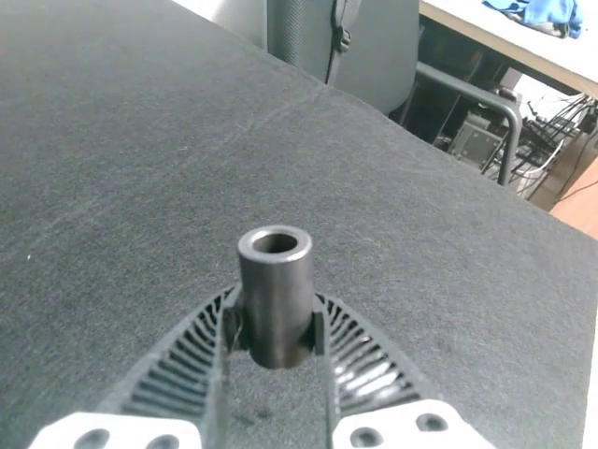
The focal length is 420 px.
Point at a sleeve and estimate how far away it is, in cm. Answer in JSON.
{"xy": [273, 282], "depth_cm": 10.4}
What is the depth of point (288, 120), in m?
0.390
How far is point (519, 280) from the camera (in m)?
0.312
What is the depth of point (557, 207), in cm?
129.8
